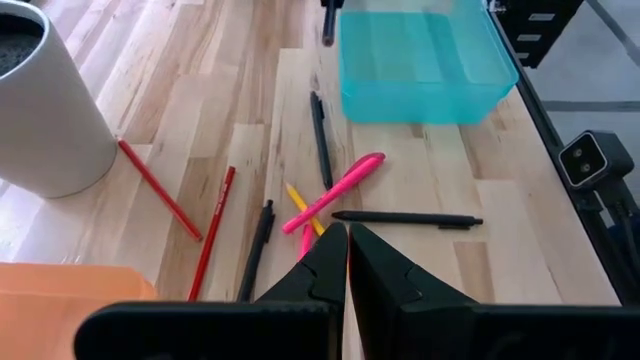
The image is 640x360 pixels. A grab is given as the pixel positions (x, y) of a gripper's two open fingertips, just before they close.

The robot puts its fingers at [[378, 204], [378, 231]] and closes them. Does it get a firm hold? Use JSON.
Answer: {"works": true}

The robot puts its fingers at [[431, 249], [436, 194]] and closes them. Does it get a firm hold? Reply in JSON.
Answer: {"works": true}

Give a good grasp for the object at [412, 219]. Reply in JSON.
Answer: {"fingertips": [[419, 206], [426, 235]]}

